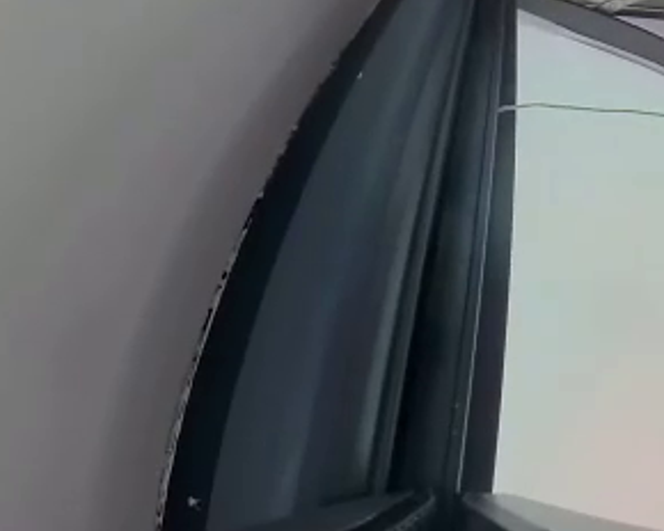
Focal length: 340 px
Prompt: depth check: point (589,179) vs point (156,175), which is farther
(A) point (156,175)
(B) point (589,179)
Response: B

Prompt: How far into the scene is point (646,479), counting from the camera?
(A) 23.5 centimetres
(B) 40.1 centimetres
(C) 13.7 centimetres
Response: C

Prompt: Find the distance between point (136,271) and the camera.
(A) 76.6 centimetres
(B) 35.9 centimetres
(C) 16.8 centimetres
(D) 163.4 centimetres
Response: C

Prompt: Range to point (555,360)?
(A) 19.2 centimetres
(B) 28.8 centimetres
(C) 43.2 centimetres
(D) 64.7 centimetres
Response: A

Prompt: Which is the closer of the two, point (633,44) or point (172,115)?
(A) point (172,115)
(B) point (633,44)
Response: A

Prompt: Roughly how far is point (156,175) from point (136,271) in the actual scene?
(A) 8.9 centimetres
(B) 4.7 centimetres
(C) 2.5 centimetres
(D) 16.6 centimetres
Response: B

